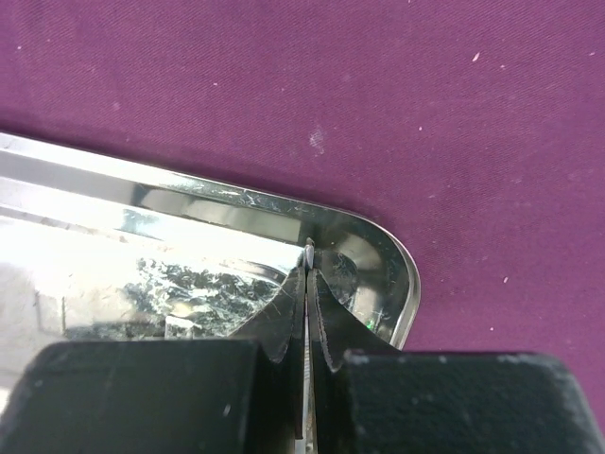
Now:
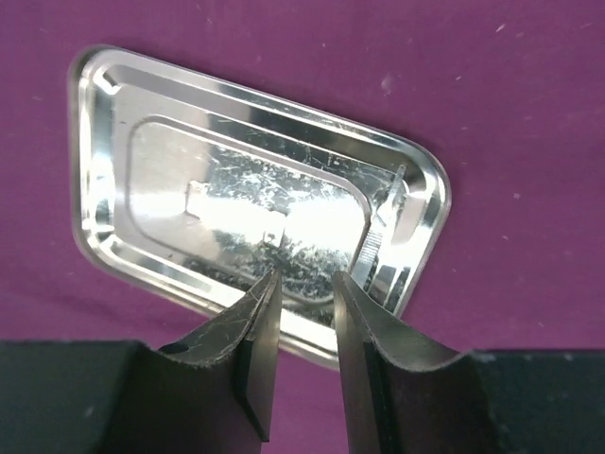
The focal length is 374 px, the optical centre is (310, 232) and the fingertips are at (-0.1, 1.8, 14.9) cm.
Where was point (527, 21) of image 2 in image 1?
[513, 47]
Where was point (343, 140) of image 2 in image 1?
[261, 218]
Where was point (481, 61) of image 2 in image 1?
[451, 104]
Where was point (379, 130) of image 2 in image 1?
[312, 203]
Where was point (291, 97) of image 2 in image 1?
[174, 163]
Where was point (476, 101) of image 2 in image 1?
[447, 160]
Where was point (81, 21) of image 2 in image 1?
out of view
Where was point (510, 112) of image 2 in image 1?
[494, 173]
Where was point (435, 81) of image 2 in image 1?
[387, 134]
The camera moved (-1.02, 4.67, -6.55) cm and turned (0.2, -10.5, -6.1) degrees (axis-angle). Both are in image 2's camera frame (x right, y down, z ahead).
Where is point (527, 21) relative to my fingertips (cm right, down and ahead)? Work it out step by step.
In image 1: (513, 47)
Lens distortion: small
With the camera's turn undone = (513, 47) rotated by (-0.2, 10.5, 6.1) degrees = (635, 53)
Disparity in x = 635 - 527 = 108 px
Pixels from centre = 635 - 310 = 325 px
Depth = (focal length * move right - pixels from centre * move ahead) / disparity = (374 * (-1.02) - 325 * (-6.55)) / 108 = (-381.48 - (-2128.75)) / 108 = 1747.27 / 108 = 16.2 cm
Right of the camera ~ 9.6 cm
Down from the camera ~ -9.3 cm
Offset = (right, down, depth) - fingertips = (9.6, -9.3, 16.2) - (-0.1, 1.8, 14.9) = (9.7, -11.1, 1.3) cm
Is that point where the fingertips would close? no
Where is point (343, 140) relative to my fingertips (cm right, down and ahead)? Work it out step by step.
In image 1: (261, 218)
Lens distortion: small
With the camera's turn undone = (261, 218) rotated by (-0.2, 10.5, 6.1) degrees = (331, 218)
Disparity in y = 218 - 140 = 78 px
Pixels from centre = 218 - 232 = -14 px
Depth = (focal length * move down - pixels from centre * move ahead) / disparity = (374 * 4.67 - (-14) * (-6.55)) / 78 = (1746.58 - 91.7) / 78 = 1654.88 / 78 = 21.2 cm
Right of the camera = (x - centre x) * depth / focal length = (343 - 310) * 21.2 / 374 = 1.9 cm
Down from the camera = (y - centre y) * depth / focal length = (140 - 232) * 21.2 / 374 = -5.2 cm
Offset = (right, down, depth) - fingertips = (1.9, -5.2, 21.2) - (-0.1, 1.8, 14.9) = (2.0, -7.0, 6.3) cm
Is that point where the fingertips would close? no
